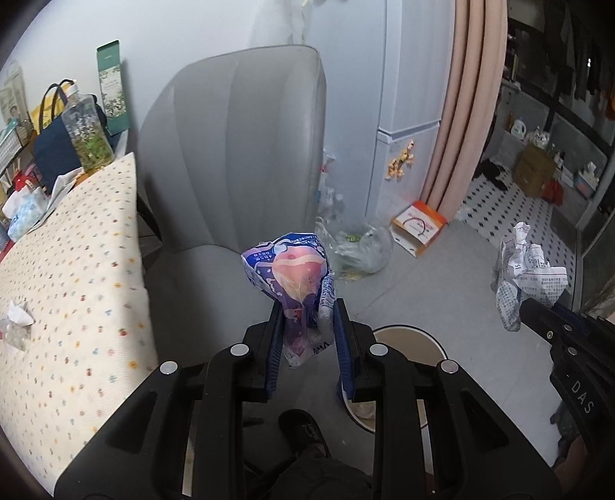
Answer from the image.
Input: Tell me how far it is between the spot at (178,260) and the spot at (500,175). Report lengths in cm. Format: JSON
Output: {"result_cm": 260.8}
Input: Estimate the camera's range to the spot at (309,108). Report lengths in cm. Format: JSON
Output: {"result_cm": 26.8}
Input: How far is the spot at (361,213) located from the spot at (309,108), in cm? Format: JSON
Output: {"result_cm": 81.5}
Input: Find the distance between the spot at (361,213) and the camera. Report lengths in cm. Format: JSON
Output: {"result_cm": 104.5}
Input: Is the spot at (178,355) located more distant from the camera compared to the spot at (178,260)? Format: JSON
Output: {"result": false}
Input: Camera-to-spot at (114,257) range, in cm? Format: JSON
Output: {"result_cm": 20.3}
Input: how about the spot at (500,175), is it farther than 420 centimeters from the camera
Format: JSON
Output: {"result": false}
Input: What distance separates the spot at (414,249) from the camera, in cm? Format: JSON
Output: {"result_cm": 108.8}
